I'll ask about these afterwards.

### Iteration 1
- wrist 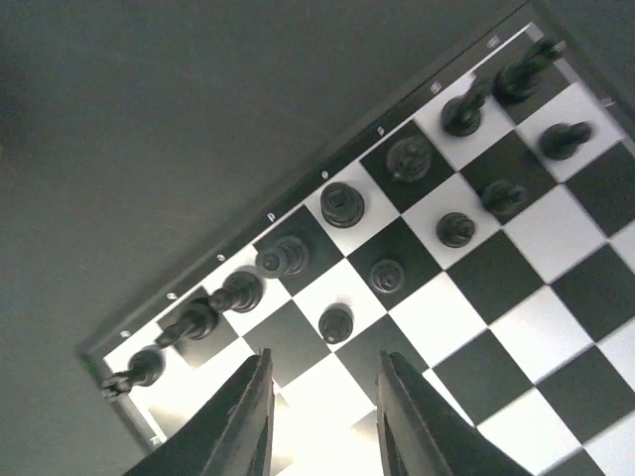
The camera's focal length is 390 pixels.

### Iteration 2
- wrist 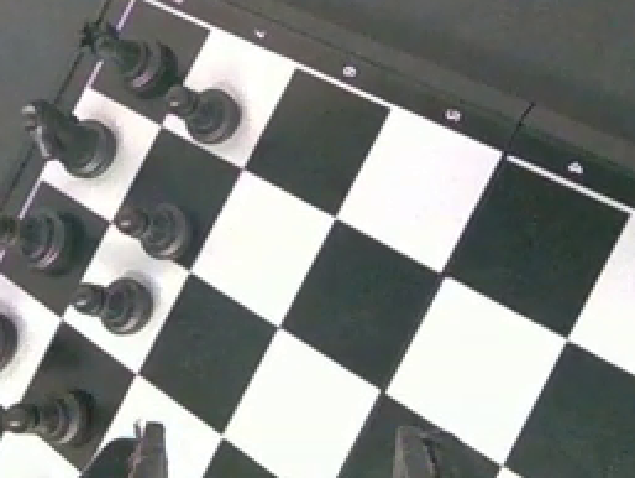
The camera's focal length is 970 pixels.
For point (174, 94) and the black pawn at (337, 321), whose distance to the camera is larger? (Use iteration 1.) Point (174, 94)
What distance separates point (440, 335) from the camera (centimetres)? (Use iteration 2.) 23.4 centimeters
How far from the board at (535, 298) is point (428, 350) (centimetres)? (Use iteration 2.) 2.8 centimeters
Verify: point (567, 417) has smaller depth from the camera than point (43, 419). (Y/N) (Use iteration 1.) Y
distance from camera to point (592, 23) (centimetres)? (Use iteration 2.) 24.7 centimeters
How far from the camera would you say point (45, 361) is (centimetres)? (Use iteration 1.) 21.5 centimeters
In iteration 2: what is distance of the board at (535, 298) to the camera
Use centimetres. 22.6 centimeters
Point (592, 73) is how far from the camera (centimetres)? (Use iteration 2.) 24.5 centimeters
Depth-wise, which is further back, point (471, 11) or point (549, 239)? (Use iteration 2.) Point (471, 11)
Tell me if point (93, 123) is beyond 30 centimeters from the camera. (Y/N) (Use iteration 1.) N
